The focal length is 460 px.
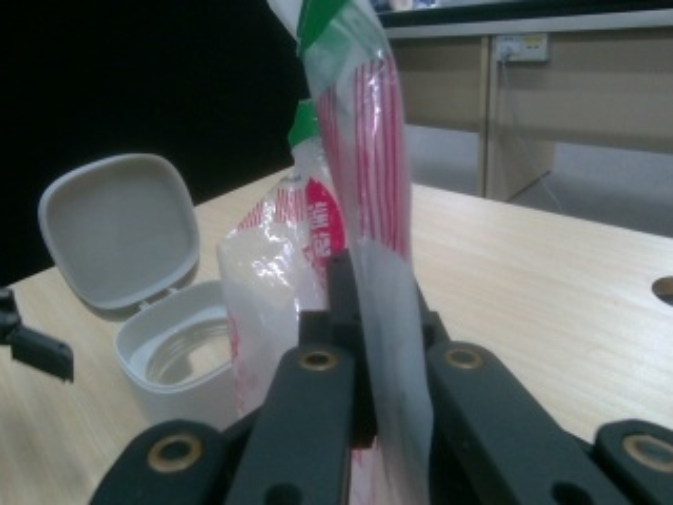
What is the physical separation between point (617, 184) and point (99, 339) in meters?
2.256

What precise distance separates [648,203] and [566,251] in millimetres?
1802

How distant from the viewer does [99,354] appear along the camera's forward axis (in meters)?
0.379

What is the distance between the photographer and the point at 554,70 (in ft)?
5.070

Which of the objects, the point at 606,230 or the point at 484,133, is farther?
the point at 484,133

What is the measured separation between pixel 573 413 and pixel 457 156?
91.01 inches

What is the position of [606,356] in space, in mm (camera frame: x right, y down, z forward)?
(183, 71, 315)

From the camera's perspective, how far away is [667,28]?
4.274ft

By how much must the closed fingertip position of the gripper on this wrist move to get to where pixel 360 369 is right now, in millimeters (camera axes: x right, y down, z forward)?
(0, 13, -34)

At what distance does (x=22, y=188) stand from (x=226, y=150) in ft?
1.219

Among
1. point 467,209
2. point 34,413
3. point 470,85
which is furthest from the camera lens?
point 470,85

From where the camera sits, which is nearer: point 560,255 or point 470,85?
point 560,255

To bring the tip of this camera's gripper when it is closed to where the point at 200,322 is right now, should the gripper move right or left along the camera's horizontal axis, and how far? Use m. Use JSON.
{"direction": "left", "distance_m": 0.080}

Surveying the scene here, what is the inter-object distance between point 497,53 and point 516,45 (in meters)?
0.068

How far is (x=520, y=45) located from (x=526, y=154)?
0.556 m

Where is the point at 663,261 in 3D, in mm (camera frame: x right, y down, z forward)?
(283, 8, 404)

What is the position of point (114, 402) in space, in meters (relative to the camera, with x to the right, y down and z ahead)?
(-0.162, 0.110, 0.327)

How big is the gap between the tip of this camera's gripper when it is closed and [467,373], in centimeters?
4.7

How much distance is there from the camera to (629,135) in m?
1.497

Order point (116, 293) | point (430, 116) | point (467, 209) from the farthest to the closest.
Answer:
point (430, 116)
point (467, 209)
point (116, 293)

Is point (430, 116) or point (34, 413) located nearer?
point (34, 413)

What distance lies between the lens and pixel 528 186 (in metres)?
2.114

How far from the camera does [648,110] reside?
1.431 meters

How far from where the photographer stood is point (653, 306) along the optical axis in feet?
1.164

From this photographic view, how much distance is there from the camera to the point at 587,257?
42.2 cm

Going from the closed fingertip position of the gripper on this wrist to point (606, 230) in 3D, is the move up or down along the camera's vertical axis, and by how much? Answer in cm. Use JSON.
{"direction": "up", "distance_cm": 2.9}

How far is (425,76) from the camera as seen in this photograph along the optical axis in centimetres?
185.0
